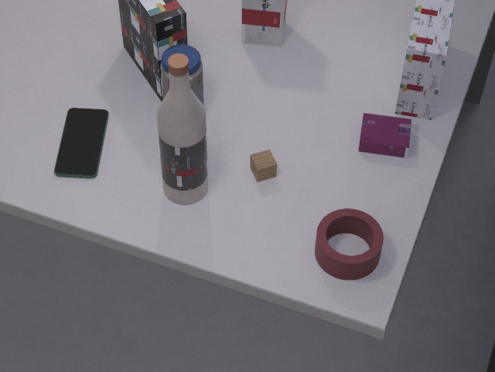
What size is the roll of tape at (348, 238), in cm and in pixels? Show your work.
Actual size ≈ 11.5 cm
Endpoints: (342, 279), (354, 209)
Apparent size = √((354 − 342)² + (279 − 209)²) = 71 px
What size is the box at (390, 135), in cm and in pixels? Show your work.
Actual size ≈ 8.4 cm
Endpoints: (361, 132), (409, 138)
Apparent size = √((409 − 361)² + (138 − 132)²) = 48 px
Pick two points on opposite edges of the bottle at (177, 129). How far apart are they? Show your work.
Actual size ≈ 7.4 cm
Endpoints: (158, 130), (206, 128)
Apparent size = √((206 − 158)² + (130 − 128)²) = 48 px
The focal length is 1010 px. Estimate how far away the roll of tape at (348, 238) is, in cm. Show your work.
Depth = focal length × actual size / apparent size = 1010 × 11.5 / 71 = 163.6 cm
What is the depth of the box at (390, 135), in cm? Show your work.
Depth = focal length × actual size / apparent size = 1010 × 8.4 / 48 = 176.8 cm
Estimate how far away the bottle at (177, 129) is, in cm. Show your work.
Depth = focal length × actual size / apparent size = 1010 × 7.4 / 48 = 155.7 cm
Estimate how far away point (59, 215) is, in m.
1.667
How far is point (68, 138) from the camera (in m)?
1.759
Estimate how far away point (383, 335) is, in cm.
155.5
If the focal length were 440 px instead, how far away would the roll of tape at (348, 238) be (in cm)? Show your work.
Depth = focal length × actual size / apparent size = 440 × 11.5 / 71 = 71.3 cm
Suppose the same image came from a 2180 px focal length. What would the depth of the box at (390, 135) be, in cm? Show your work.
Depth = focal length × actual size / apparent size = 2180 × 8.4 / 48 = 381.5 cm
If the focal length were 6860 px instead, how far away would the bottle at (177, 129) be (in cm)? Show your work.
Depth = focal length × actual size / apparent size = 6860 × 7.4 / 48 = 1057.6 cm
